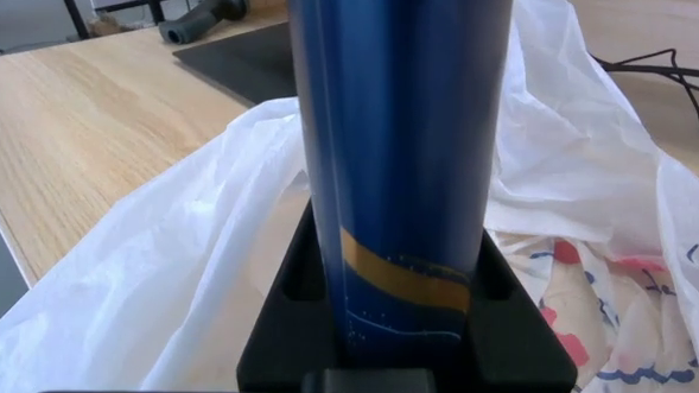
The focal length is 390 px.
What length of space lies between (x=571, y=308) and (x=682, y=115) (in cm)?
23.6

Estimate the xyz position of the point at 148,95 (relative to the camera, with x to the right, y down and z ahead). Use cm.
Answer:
(-18.7, -9.4, 36.3)

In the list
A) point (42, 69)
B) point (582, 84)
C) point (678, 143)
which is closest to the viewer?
point (582, 84)

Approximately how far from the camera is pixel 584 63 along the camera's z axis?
0.563 feet

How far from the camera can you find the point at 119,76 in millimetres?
403

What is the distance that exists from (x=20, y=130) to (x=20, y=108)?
0.048 m

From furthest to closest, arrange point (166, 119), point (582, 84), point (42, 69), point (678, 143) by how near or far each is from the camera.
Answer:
point (42, 69)
point (166, 119)
point (678, 143)
point (582, 84)

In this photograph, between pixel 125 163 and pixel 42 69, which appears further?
pixel 42 69

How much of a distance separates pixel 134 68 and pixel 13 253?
0.269 m

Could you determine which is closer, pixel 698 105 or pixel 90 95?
pixel 698 105

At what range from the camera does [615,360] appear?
0.462 feet

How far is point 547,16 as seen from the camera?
0.175 meters

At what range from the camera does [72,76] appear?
0.407 metres

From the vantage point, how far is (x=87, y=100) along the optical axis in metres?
0.360

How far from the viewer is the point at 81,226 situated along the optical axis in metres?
0.230

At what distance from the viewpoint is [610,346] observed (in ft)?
0.477

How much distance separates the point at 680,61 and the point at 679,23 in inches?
1.25

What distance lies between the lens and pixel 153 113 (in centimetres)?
33.7

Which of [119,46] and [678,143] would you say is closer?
[678,143]

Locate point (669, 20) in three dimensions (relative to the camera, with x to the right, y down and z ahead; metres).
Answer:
(0.273, -0.150, 0.324)

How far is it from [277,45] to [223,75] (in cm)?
8.5

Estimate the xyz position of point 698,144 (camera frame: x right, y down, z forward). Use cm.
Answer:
(24.2, -3.6, 26.2)

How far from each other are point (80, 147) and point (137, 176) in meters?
0.069
